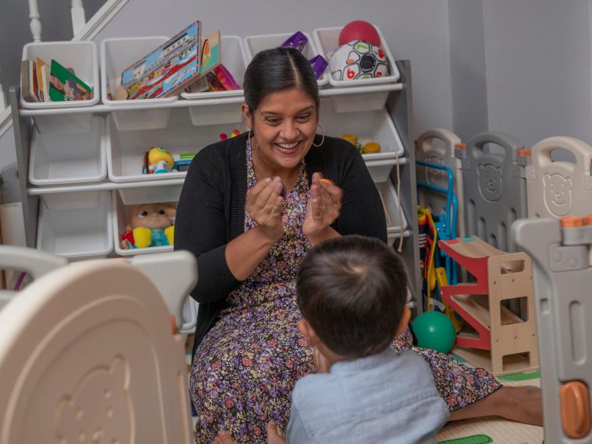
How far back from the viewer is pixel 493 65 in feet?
8.09

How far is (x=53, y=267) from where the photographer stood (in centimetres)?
94

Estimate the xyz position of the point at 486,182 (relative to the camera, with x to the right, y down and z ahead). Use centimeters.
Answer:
(63, -13, 234)

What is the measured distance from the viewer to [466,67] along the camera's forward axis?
264 cm

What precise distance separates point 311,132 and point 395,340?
490mm

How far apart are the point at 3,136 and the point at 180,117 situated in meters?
0.67

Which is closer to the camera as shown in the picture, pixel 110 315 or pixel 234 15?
pixel 110 315

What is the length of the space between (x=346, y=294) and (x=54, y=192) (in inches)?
57.4

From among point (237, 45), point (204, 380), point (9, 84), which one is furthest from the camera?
point (9, 84)

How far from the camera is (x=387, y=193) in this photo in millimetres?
2519

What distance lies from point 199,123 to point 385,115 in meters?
0.65

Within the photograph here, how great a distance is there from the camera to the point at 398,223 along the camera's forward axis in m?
2.42

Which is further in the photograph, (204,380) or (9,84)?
(9,84)

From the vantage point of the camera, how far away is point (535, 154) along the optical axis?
6.85ft

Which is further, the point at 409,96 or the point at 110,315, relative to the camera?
the point at 409,96

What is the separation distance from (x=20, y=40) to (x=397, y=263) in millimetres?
2513

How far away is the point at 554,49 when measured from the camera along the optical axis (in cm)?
249

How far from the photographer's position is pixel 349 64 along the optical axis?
2.29 metres

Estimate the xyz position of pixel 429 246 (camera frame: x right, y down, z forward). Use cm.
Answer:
(47, 9, 249)

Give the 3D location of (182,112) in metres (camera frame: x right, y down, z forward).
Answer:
(-0.40, -0.39, 2.49)

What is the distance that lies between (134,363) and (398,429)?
0.46 meters

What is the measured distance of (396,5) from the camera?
8.96 ft

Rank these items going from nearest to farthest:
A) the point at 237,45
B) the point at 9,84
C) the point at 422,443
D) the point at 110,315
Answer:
the point at 110,315
the point at 422,443
the point at 237,45
the point at 9,84
